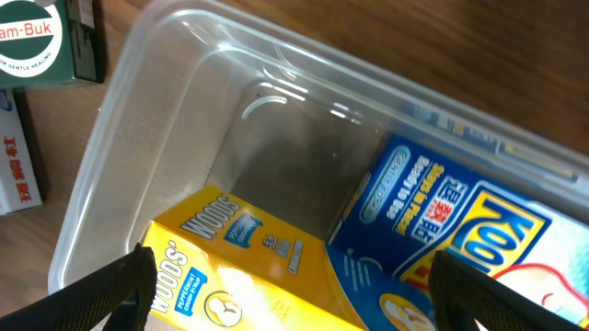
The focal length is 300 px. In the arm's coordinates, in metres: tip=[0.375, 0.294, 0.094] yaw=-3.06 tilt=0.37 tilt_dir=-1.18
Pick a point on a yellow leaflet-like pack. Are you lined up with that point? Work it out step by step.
Yellow leaflet-like pack: pixel (252, 276)
Where the gripper would land: (310, 206)
Gap right in the image ≈ -0.017 m
Gap up in the image ≈ -0.011 m
Image right, in the arm's axes = (cos(yaw), sin(yaw)) = (cos(-3.06), sin(-3.06)) = (-0.997, -0.082)
Image up, in the arm's axes = (-sin(yaw), cos(yaw)) = (0.082, -0.997)
Move = gap right · image right + gap up · image up = -0.017 · (-0.997, -0.082) + (-0.011) · (0.082, -0.997) = (0.016, 0.012) m
Target = tip + move = (0.375, 0.294) + (0.016, 0.012) = (0.391, 0.306) m
Length of the move = √(0.016² + 0.012²) = 0.02000 m
Lined up (within 0.02 m)? 0.02000 ≥ 0.02, so no
